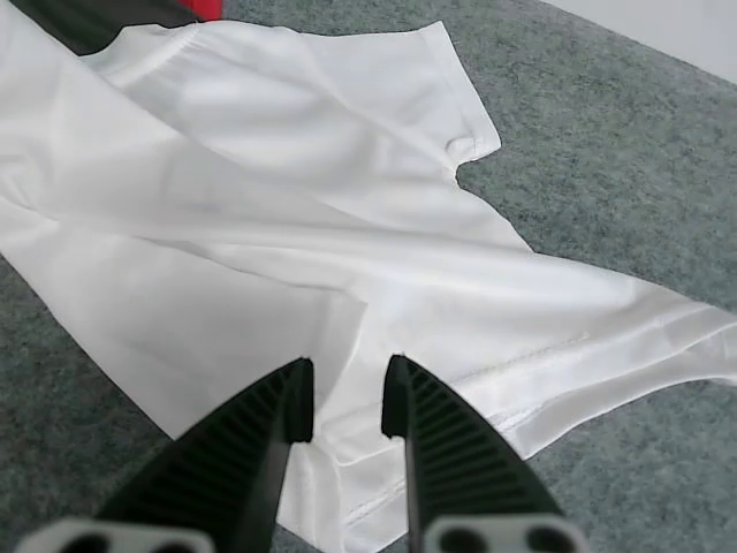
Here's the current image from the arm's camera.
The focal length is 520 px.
Operator: Camera-to-pixel (321, 157) range, in cm? No need to be exact. Return JSON.
Robot: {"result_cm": 28}
Operator: Does pixel (583, 181) sit beyond the 10 cm mark from the camera? Return JSON.
Robot: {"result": true}
Operator: depth of pixel (546, 495)
(Unit: cm) No need to be exact. Return JSON.
Robot: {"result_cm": 8}
Operator: Tell me the distance from the camera to pixel (658, 85). (Unit: cm) No need to be exact. Return JSON.
Robot: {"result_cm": 36}
Operator: Along the viewing direction, how far away is pixel (59, 294), in cm? No need to be exact. Return JSON.
Robot: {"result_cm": 22}
Operator: Checking: how far is pixel (628, 91) from my camera right now, in cm? No need to be exact. Return JSON.
Robot: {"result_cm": 35}
